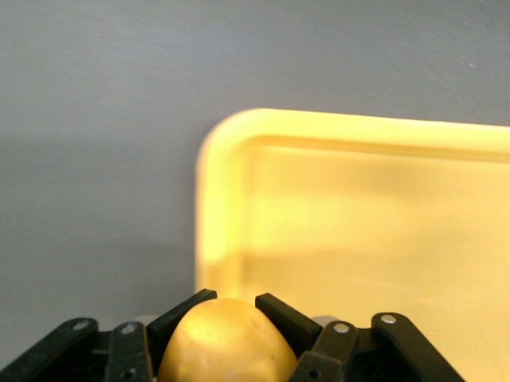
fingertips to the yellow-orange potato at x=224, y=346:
66 mm.
